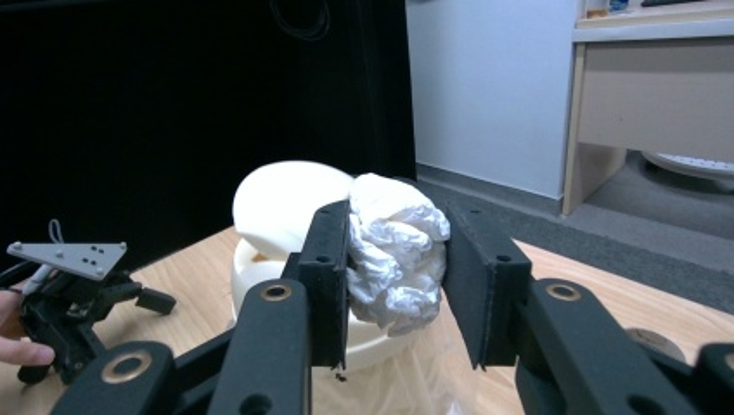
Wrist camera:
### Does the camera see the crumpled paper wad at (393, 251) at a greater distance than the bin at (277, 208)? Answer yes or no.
no

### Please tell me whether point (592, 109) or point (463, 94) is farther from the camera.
point (463, 94)

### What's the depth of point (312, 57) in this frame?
approximately 1.46 m

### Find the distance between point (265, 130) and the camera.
approximately 1.41 m

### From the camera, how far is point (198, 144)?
approximately 1.27 m

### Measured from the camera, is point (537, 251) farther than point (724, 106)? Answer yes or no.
no

